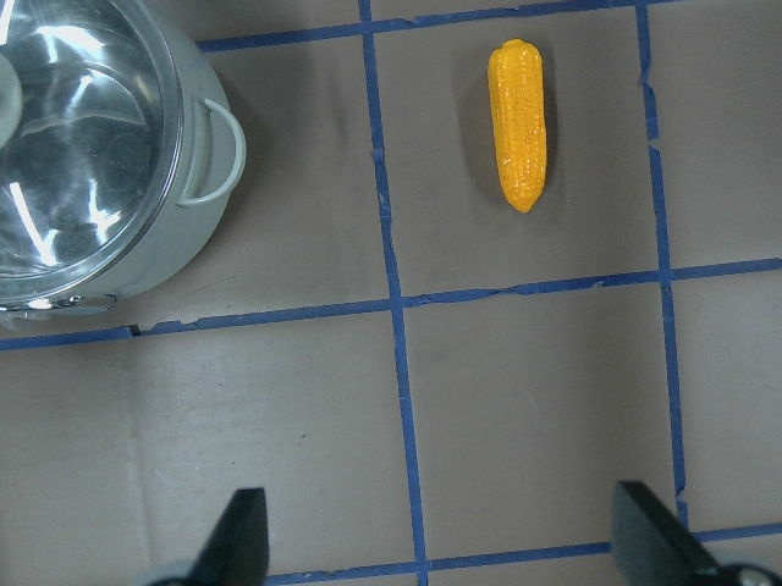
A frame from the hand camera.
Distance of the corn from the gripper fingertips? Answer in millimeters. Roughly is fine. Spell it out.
three hundred sixty-five millimetres

